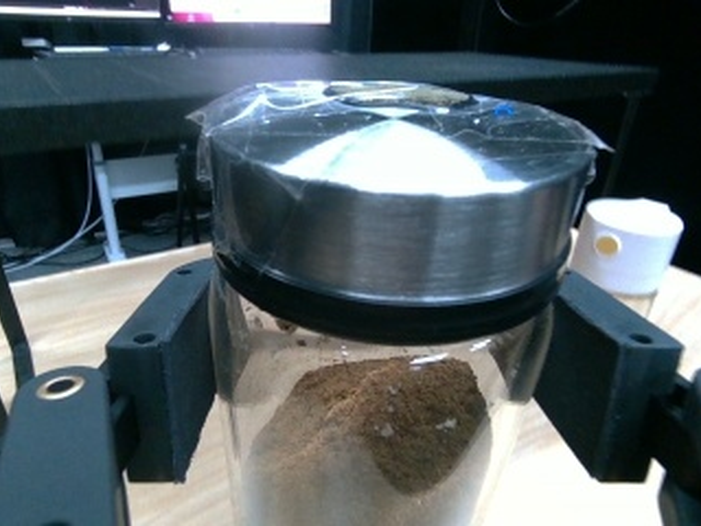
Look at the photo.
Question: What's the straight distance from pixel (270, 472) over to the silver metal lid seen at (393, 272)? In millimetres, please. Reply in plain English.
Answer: The distance from pixel (270, 472) to the silver metal lid seen at (393, 272) is 42 millimetres.

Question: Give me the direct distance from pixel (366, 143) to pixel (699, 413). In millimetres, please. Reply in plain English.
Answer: Pixel (366, 143) and pixel (699, 413) sit about 56 millimetres from each other.

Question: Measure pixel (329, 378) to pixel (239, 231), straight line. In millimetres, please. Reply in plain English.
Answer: Between pixel (329, 378) and pixel (239, 231), the distance is 25 millimetres.

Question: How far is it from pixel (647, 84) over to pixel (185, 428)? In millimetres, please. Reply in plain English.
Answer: The distance of pixel (647, 84) from pixel (185, 428) is about 384 millimetres.

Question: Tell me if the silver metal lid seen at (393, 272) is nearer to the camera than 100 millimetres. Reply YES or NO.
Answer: YES

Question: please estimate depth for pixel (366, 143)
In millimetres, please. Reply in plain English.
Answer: In this image, the depth of pixel (366, 143) is roughly 65 millimetres.

